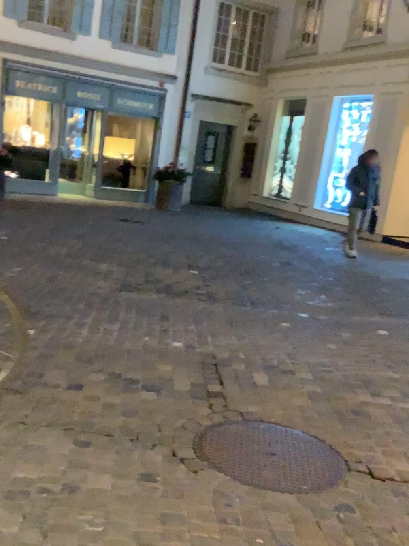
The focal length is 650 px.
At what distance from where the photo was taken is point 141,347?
4329 mm

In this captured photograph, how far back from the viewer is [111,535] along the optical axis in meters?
2.22

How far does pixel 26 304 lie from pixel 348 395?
2.48 meters

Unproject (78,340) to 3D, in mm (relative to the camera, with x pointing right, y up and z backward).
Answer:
(-838, -451, -4259)

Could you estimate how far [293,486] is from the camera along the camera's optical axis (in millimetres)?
2789

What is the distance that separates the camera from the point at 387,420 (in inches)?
145

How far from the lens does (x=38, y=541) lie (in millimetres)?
2110

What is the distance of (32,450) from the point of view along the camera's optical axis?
2.77m

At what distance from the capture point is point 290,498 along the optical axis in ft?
8.79

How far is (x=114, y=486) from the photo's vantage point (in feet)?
8.42

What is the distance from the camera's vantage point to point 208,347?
4.53 meters

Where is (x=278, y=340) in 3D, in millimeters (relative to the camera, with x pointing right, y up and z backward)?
(555, -511, -4892)

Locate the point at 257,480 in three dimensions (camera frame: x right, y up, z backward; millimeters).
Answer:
(228, -899, -2804)
